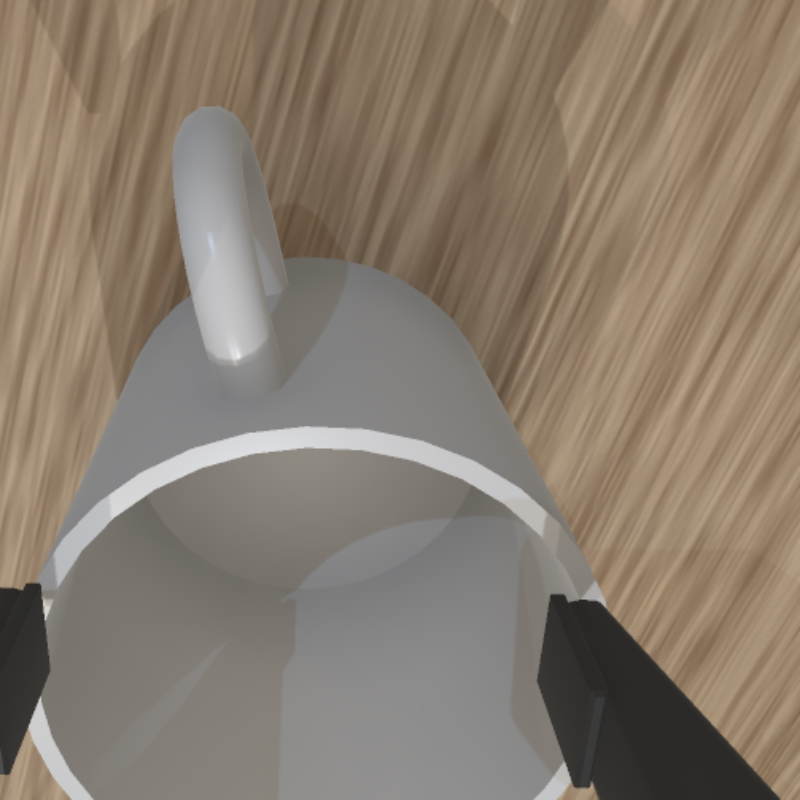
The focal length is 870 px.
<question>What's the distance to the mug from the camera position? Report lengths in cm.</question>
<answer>20.9</answer>
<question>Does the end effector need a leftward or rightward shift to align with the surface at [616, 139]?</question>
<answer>right</answer>
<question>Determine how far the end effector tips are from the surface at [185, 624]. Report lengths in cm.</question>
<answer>7.9</answer>
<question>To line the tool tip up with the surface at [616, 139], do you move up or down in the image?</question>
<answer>up</answer>
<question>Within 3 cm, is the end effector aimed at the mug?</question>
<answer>no</answer>
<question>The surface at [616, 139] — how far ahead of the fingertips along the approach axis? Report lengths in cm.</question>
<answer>9.0</answer>
